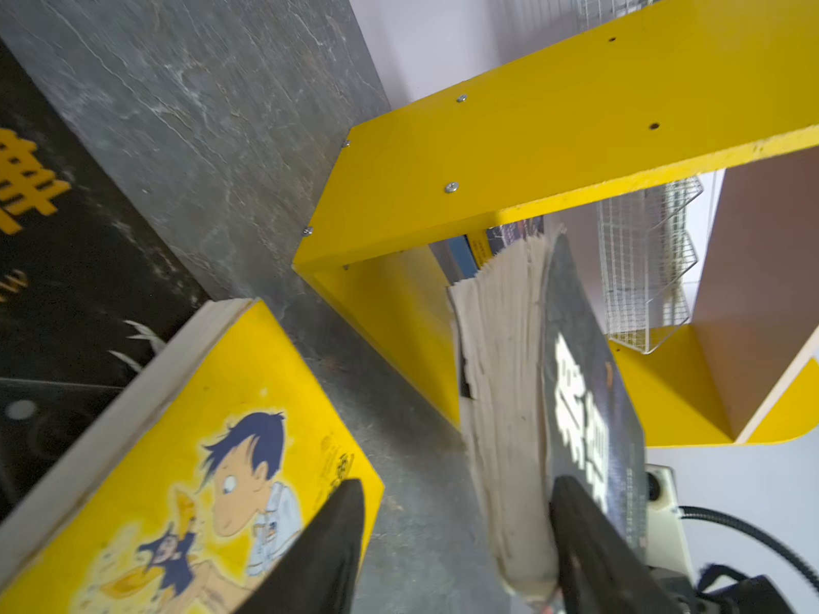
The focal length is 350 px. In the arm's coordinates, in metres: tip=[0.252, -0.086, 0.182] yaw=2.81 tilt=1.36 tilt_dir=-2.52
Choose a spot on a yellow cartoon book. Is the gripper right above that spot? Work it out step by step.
Yellow cartoon book: at (184, 495)
Going straight down, the gripper lands at: (448, 502)
Offset right in the picture ≈ 0.012 m, after correcting for the viewing angle (in raw pixels, the point is left of the landing spot)
Offset up in the picture ≈ 0.001 m
Picture right, in the arm's axes = (cos(yaw), sin(yaw)) = (cos(2.81), sin(2.81)) = (-0.946, 0.326)
Picture up, in the arm's axes = (-sin(yaw), cos(yaw)) = (-0.326, -0.946)
Move = offset right × picture right + offset up × picture up = 0.012 × (-0.946, 0.326) + 0.001 × (-0.326, -0.946) = (-0.012, 0.003) m
Goal = tip + move = (0.252, -0.086) + (-0.012, 0.003) = (0.240, -0.083) m
Length of the move = √((-0.012)² + 0.003²) = 0.012 m
Lined up (within 0.02 m)? 0.012 < 0.02, so yes
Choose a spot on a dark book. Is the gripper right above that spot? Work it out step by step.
Dark book: at (74, 292)
Going straight down, the gripper lands at: (448, 502)
Offset right in the picture ≈ -0.040 m
Offset up in the picture ≈ 0.066 m
Picture right, in the arm's axes = (cos(yaw), sin(yaw)) = (cos(2.81), sin(2.81)) = (-0.946, 0.326)
Picture up, in the arm's axes = (-sin(yaw), cos(yaw)) = (-0.326, -0.946)
Move = offset right × picture right + offset up × picture up = -0.040 × (-0.946, 0.326) + 0.066 × (-0.326, -0.946) = (0.016, -0.075) m
Goal = tip + move = (0.252, -0.086) + (0.016, -0.075) = (0.268, -0.161) m
Length of the move = √(0.016² + (-0.075)²) = 0.077 m
Lined up (within 0.02 m)? 0.077 ≥ 0.02, so no
